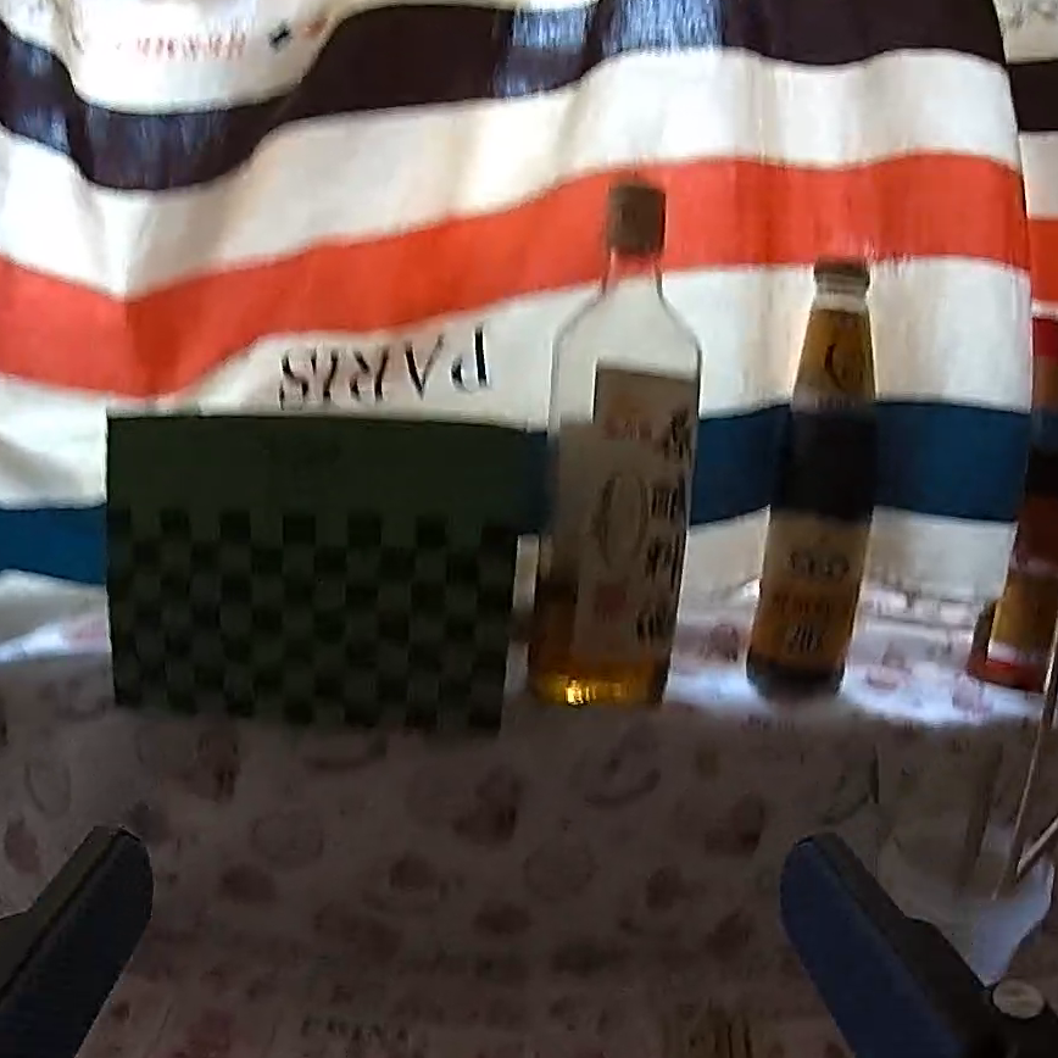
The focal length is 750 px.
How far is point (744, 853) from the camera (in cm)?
36.5
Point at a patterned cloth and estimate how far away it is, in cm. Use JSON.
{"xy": [14, 120], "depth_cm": 28.5}
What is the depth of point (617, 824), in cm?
35.5
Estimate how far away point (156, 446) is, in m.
0.283
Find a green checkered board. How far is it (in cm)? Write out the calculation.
Location: (339, 621)
Edge pixels: (305, 725), (313, 515)
Apparent span = √((313 − 305)² + (725 − 515)²) = 210 px
Real span ≈ 9.0 cm
Depth = focal length × real span ÷ apparent span = 750 × 9.0 ÷ 210 = 32.1 cm
